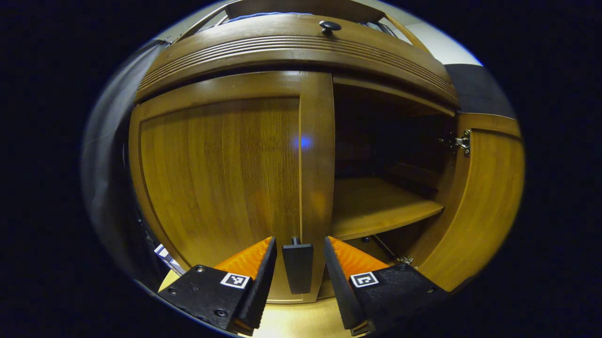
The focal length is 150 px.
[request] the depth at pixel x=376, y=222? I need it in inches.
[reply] ~7.2 inches
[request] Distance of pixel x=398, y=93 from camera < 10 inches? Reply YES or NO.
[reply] YES
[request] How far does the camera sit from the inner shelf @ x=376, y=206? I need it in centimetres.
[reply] ~23.1 centimetres
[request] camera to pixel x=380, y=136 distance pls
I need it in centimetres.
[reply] ~38.6 centimetres
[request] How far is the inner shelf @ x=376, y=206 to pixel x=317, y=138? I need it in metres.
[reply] ~0.187 metres
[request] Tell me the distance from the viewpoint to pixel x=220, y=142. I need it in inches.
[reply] ~4.7 inches
